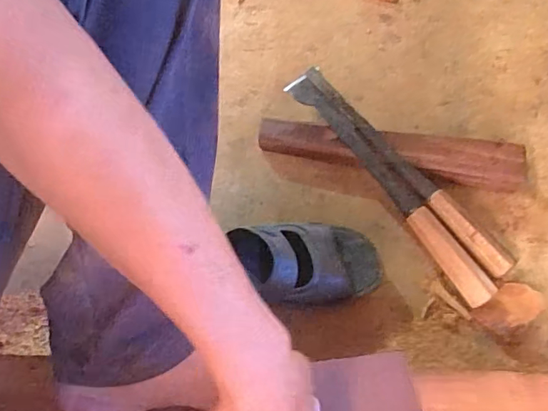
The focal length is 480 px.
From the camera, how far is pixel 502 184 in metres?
0.610

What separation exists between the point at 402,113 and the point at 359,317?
313 millimetres

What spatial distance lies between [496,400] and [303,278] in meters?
0.218

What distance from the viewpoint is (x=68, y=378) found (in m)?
0.395

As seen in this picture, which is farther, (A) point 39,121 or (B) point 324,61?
(B) point 324,61

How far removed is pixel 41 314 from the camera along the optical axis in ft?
1.827

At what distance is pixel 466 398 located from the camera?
0.449 metres

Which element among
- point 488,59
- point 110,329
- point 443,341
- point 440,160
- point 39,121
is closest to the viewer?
point 39,121

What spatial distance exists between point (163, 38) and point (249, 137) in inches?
14.72

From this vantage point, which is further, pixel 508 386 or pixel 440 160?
pixel 440 160

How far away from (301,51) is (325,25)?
0.069m

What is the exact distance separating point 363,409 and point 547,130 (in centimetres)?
49.0

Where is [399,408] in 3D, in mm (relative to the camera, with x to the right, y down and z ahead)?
(117, 189, 445)

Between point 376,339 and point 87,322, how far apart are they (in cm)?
32.0

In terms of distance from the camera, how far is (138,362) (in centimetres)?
37.9

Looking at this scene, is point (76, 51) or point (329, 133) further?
point (329, 133)

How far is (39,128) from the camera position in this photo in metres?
0.215

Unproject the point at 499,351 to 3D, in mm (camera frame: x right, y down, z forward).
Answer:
(254, 165, 539)

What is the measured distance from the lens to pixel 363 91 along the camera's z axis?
711 millimetres

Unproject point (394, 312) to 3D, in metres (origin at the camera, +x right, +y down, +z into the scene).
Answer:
(0.139, 0.123, 0.553)

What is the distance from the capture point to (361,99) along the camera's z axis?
2.298 feet

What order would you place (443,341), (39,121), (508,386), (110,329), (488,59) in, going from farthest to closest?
(488,59), (443,341), (508,386), (110,329), (39,121)

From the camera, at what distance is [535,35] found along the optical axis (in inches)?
29.91
